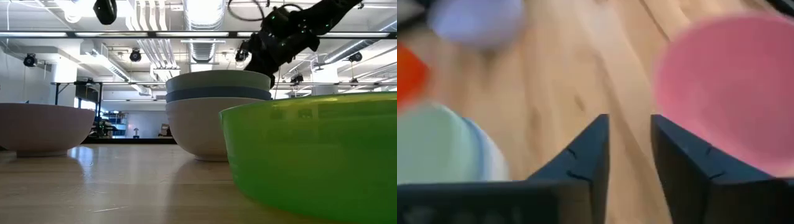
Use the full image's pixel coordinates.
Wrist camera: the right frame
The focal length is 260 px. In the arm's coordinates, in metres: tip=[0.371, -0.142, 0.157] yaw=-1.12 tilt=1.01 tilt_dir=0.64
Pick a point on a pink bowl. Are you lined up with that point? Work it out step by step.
Pink bowl: pixel (758, 90)
Spot straight below the gripper: (674, 201)
Error right in the picture: about 0.098 m
Error up in the picture: about 0.092 m
Picture right, in the arm's axes = (cos(yaw), sin(yaw)) = (cos(-1.12), sin(-1.12)) = (0.436, -0.900)
Picture up, in the arm's axes = (-sin(yaw), cos(yaw)) = (0.900, 0.436)
Move = error right * picture right + error up * picture up = 0.098 * (0.436, -0.900) + 0.092 * (0.900, 0.436) = (0.126, -0.048) m
Target = tip + move = (0.371, -0.142) + (0.126, -0.048) = (0.497, -0.190) m
Distance to move = sqrt(0.126^2 + (-0.048)^2) = 0.135 m
Lined up (within 0.02 m)? 0.135 >= 0.02, so no
